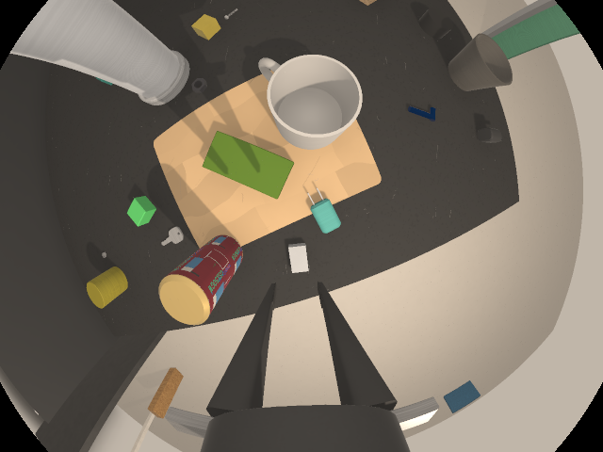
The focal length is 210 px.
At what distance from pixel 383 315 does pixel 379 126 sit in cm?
131.8

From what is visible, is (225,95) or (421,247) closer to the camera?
(225,95)

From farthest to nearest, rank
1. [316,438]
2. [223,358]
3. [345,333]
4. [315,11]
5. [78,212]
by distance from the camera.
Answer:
[223,358]
[78,212]
[315,11]
[345,333]
[316,438]

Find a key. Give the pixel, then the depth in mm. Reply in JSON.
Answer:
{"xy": [173, 236], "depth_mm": 274}

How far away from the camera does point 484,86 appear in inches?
7.12

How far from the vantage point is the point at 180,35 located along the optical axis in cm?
20.1

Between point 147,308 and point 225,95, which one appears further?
point 147,308

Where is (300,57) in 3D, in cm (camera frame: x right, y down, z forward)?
(-0.1, -15.9, 15.6)

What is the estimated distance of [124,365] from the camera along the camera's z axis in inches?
29.60

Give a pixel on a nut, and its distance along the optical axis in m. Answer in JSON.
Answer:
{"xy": [201, 88], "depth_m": 0.221}

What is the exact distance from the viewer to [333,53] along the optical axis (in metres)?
0.223

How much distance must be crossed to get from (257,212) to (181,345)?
5.451ft

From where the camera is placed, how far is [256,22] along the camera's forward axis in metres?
0.205

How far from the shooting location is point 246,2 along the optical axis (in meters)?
0.192

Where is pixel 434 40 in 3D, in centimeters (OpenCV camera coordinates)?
(22.9, -32.0, 20.9)

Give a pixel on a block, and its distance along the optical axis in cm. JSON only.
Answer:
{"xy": [248, 164], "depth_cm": 23.3}

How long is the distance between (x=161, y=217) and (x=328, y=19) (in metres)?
0.395

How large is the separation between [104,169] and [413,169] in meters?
0.507

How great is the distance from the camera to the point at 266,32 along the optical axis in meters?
0.212

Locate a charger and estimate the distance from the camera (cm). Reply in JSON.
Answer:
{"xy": [325, 215], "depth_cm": 25.8}

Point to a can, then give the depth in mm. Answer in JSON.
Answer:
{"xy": [201, 280], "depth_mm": 162}

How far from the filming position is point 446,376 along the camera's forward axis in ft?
4.984

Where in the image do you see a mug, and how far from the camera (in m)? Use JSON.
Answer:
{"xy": [312, 99], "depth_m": 0.236}
